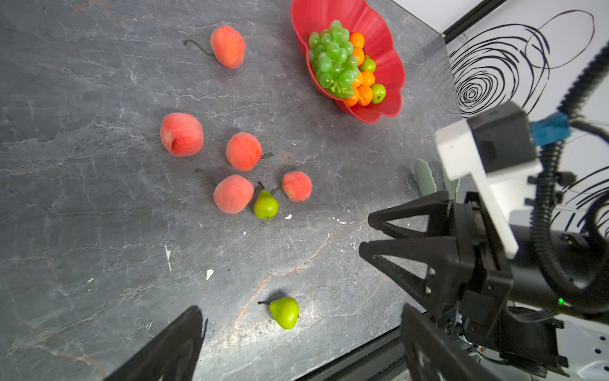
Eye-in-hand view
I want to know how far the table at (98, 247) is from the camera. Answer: 19.6 cm
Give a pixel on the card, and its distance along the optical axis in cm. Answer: no card in this image
